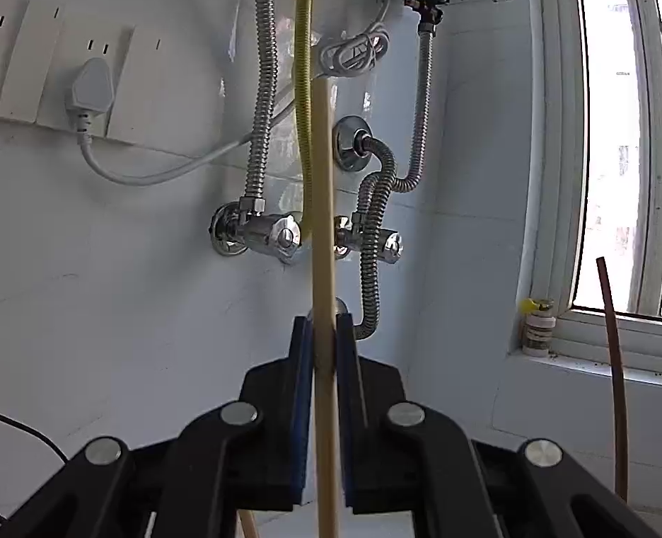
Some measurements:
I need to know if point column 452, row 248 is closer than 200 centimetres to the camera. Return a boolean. True
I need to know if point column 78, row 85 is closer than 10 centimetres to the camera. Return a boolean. False
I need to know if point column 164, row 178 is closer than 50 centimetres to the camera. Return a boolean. True
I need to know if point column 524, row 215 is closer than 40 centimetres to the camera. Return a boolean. False
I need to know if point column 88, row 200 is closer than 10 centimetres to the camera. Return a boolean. False
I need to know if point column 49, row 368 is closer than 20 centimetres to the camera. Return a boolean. False
